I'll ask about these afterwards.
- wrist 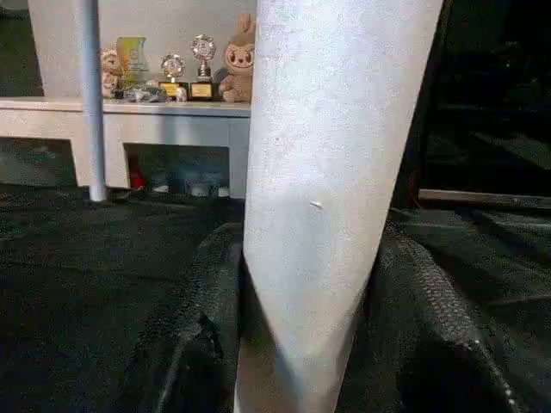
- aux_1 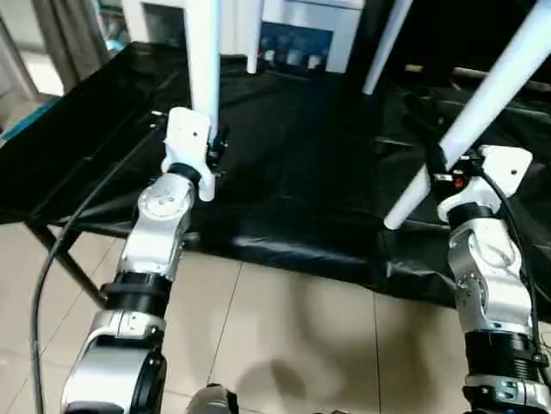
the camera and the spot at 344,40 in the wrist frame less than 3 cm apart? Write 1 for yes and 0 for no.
0

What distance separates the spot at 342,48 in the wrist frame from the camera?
6.3 cm

